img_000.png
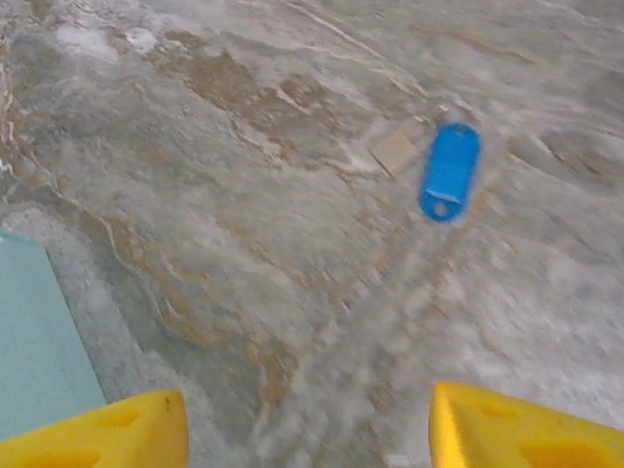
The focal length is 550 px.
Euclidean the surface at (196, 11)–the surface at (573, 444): 274mm
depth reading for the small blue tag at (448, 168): 263mm
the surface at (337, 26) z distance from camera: 279mm
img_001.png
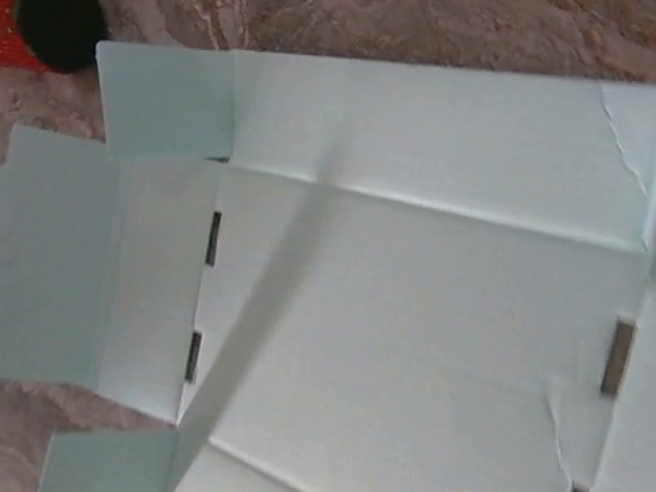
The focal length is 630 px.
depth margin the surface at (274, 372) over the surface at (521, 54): 44mm
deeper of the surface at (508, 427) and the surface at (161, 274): the surface at (161, 274)
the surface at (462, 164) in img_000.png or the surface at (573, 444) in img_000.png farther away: the surface at (462, 164) in img_000.png
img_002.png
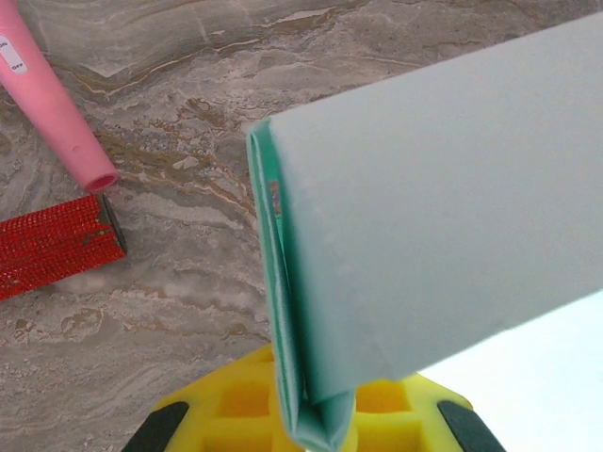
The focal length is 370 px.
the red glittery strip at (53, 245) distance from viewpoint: 182mm
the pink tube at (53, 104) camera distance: 214mm
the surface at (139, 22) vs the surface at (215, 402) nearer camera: the surface at (215, 402)
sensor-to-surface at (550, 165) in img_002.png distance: 53mm
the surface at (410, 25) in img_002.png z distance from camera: 334mm
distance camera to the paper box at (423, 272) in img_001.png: 188mm
